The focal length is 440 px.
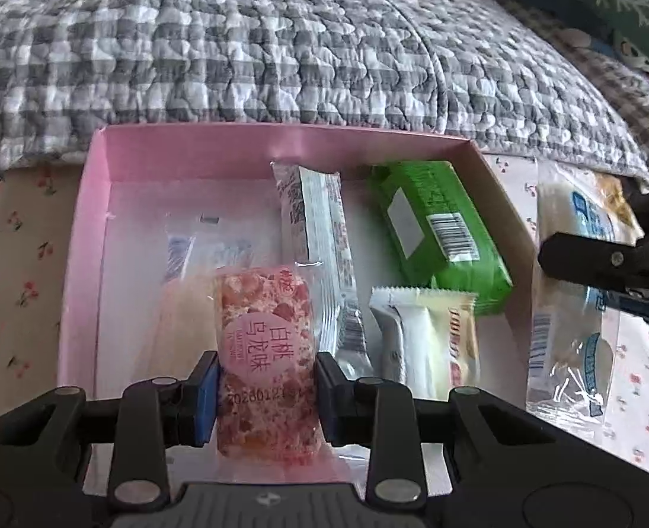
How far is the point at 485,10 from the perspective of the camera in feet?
1.575

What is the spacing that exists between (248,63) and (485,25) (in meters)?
0.308

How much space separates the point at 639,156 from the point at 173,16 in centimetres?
49.9

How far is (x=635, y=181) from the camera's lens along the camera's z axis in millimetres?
420

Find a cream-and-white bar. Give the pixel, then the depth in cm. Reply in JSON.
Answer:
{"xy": [424, 337], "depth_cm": 20.7}

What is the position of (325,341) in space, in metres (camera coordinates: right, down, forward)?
(0.001, 0.034, 0.195)

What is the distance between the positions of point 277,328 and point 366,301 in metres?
0.111

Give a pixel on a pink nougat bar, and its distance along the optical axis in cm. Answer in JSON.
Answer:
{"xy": [264, 361], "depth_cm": 13.5}

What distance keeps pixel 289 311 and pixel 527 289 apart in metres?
0.169

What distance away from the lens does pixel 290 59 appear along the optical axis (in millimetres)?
272

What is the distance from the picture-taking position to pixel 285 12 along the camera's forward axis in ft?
0.959

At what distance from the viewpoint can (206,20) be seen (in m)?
0.265

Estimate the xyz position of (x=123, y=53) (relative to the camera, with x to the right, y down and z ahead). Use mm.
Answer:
(-123, -134, 235)

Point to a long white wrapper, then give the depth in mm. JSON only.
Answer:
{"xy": [318, 236], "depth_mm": 224}

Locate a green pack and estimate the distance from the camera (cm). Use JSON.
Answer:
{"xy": [441, 236], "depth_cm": 22.8}

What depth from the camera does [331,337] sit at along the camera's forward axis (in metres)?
0.198

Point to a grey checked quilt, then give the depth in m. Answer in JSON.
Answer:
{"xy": [210, 34], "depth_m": 0.260}

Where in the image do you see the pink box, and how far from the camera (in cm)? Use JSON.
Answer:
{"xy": [80, 236], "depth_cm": 18.3}

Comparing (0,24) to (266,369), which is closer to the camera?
(266,369)

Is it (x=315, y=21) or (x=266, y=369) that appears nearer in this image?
(x=266, y=369)

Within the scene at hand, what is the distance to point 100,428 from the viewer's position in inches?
3.25

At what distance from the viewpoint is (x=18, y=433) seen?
2.70 inches

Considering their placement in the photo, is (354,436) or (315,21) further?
(315,21)
